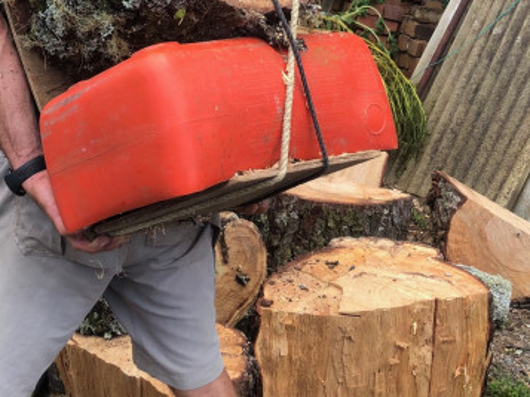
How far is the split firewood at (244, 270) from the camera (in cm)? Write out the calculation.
Endpoints: (235, 213), (235, 326)
Real size ≈ 36.7 cm
Size in pixels = 326 - 213 = 113 px
Focal length ≈ 820 px
Distance from the camera = focal length · real size / size in pixels = 820 · 36.7 / 113 = 266.3 cm
